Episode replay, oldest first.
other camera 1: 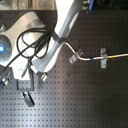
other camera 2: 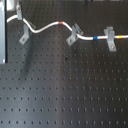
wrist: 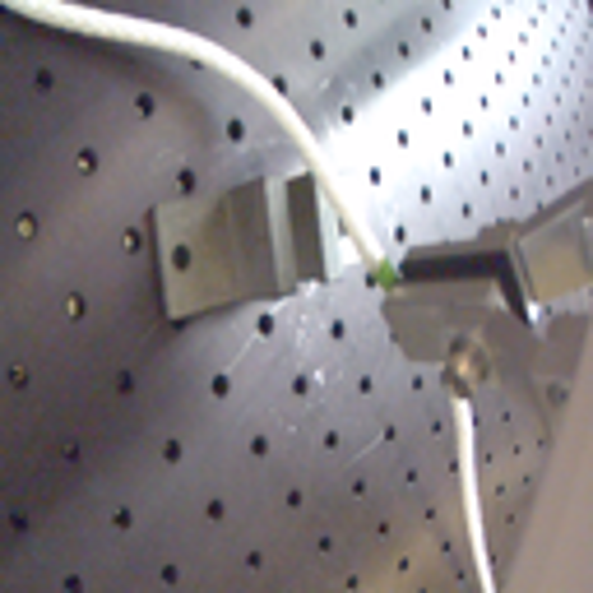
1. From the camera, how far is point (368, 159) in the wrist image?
about 0.207 metres
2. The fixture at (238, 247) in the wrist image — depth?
about 0.163 metres
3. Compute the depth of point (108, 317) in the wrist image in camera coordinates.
about 0.145 metres
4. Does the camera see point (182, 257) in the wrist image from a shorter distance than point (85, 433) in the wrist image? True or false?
false
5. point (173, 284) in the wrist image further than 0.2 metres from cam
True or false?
false
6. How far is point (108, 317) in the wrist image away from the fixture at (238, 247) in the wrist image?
about 0.046 metres
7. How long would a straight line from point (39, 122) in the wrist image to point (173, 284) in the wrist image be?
about 0.058 metres
